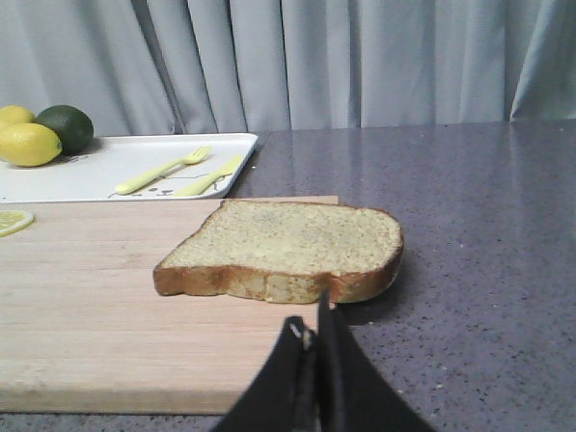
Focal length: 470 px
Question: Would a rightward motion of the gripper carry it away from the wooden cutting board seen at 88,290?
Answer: yes

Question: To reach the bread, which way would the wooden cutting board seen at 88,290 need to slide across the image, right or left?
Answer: right

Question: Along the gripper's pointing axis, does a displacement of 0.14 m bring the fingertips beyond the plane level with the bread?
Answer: no

